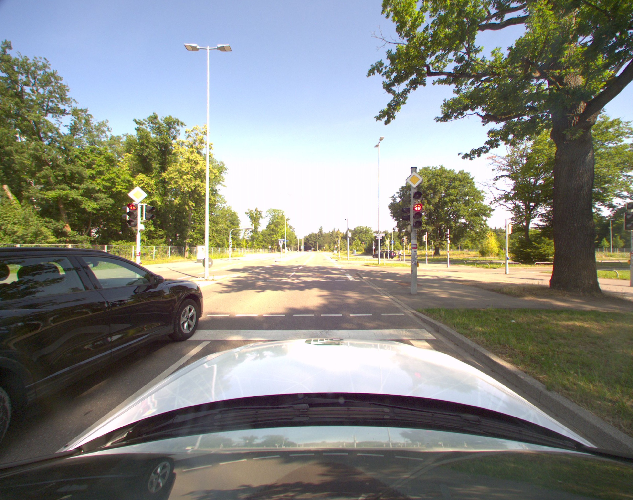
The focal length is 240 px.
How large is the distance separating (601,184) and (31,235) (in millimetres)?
45612

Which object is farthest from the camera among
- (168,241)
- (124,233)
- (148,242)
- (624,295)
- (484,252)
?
(484,252)

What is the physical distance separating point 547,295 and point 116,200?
37131mm

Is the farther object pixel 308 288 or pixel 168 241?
pixel 168 241

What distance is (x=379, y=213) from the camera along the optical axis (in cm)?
2356

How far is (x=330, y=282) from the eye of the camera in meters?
11.2

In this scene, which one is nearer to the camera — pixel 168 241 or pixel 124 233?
pixel 124 233

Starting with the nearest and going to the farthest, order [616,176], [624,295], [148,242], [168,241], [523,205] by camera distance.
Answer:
[624,295] → [616,176] → [523,205] → [148,242] → [168,241]

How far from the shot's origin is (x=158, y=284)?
3.49m

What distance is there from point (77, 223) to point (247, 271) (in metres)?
21.9

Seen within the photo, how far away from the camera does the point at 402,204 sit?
165 feet

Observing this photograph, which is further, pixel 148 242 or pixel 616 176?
pixel 148 242

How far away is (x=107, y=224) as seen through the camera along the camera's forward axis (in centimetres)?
3087

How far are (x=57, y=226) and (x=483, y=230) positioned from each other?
61.6 m

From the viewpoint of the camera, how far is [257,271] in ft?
58.6

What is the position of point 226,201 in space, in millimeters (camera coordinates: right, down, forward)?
(-21809, -10707, 54818)

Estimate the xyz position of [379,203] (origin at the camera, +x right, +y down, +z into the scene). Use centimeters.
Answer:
(579, -438, 2355)

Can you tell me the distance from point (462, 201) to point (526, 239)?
2415 cm

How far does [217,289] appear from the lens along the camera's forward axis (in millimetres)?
9519

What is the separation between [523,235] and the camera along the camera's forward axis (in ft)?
81.5

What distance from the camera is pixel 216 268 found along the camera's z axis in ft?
70.9

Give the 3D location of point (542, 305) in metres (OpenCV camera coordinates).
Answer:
(5.79, 1.45, 6.19)

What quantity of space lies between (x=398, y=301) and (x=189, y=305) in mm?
5262
